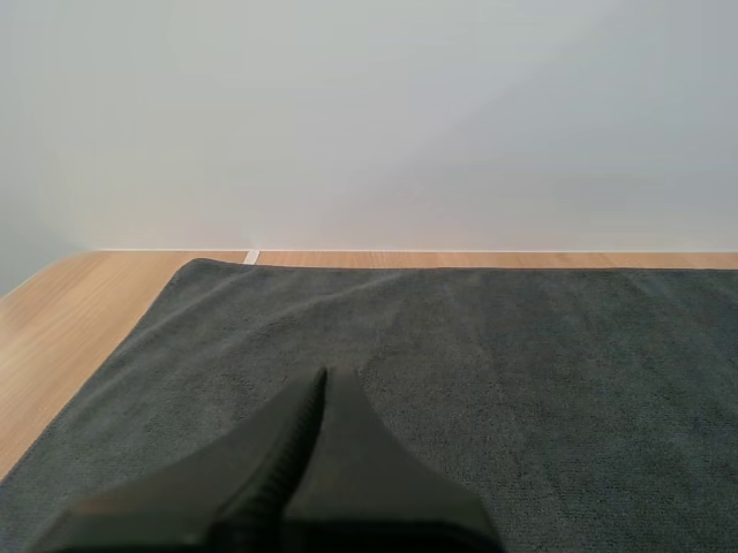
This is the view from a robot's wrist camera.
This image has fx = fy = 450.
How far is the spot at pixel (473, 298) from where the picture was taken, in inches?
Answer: 15.9
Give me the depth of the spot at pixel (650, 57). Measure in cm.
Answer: 38.6
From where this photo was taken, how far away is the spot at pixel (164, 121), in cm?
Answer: 42.5
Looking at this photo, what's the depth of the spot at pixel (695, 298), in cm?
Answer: 40.4
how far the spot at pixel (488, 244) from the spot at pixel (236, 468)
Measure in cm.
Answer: 45.2
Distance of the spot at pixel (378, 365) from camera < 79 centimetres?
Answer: Yes.
